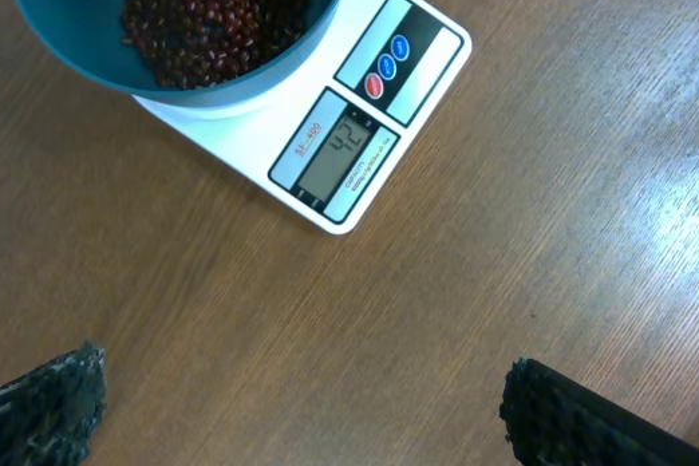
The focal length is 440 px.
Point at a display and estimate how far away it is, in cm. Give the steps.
Pixel: (344, 143)
Edges: (311, 192), (358, 124)
Size in pixels = √((358 - 311)² + (192 - 124)²) = 83 px
Actual size ≈ 5.1 cm
Distance = focal length · actual size / size in pixels = 440 · 5.1 / 83 = 27.0 cm
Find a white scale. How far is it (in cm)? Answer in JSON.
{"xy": [318, 142], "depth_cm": 26.9}
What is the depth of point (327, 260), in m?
0.282
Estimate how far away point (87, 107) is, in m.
0.304
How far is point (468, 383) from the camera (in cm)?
27.0
